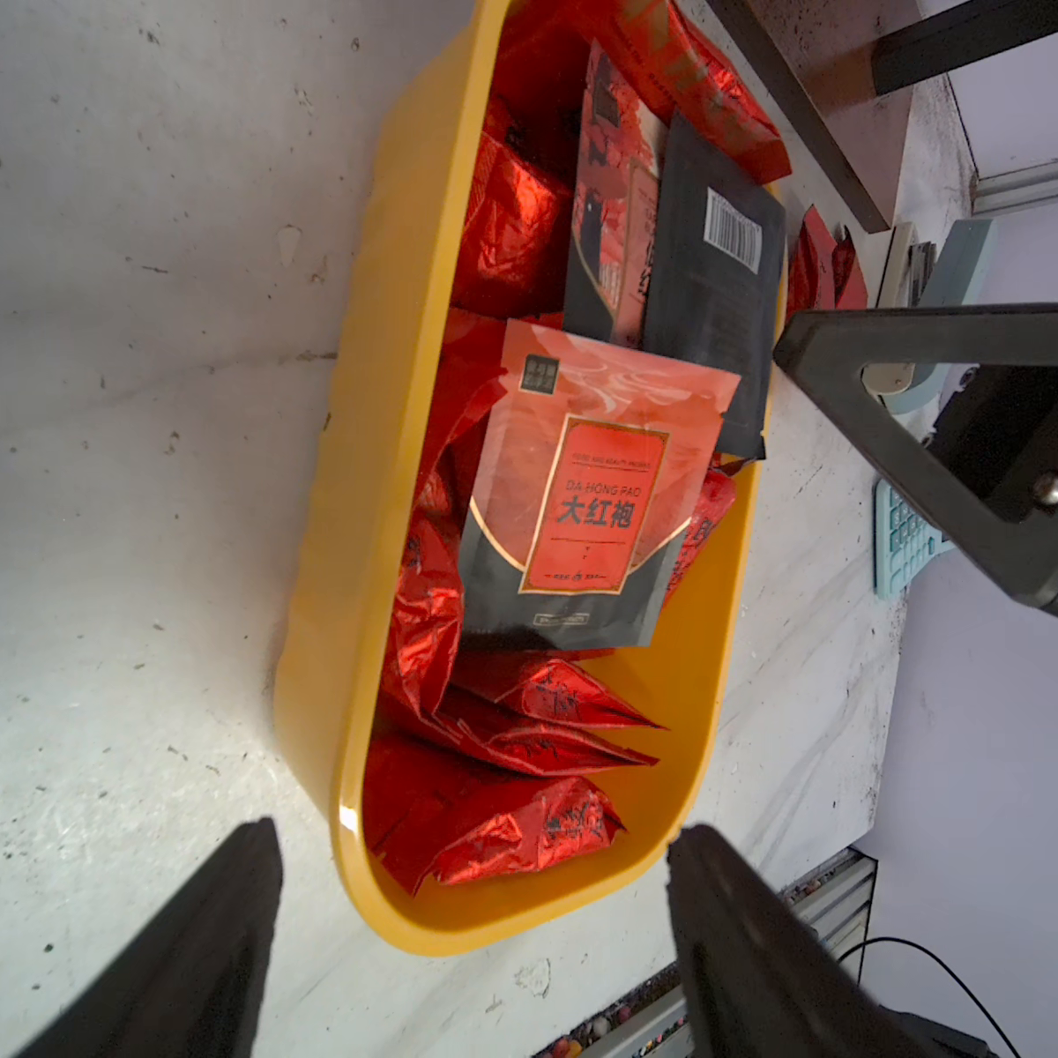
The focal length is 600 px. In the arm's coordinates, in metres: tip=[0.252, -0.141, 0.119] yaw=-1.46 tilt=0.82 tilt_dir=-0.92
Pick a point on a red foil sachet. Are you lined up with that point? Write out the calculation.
Red foil sachet: at (458, 821)
Going straight down, the gripper lands at: (357, 768)
Gap right in the picture ~ 0.034 m
Gap up in the picture ~ -0.028 m
Picture right, in the arm's axes = (cos(yaw), sin(yaw)) = (cos(-1.46), sin(-1.46)) = (0.111, -0.994)
Picture up, in the arm's axes = (-sin(yaw), cos(yaw)) = (0.994, 0.111)
Move = gap right * picture right + gap up * picture up = 0.034 * (0.111, -0.994) + (-0.028) * (0.994, 0.111) = (-0.024, -0.037) m
New position = tip + move = (0.252, -0.141) + (-0.024, -0.037) = (0.228, -0.178) m
Length of the move = sqrt((-0.024)**2 + (-0.037)**2) = 0.044 m
Lined up (within 0.02 m)? 0.044 >= 0.02, so no
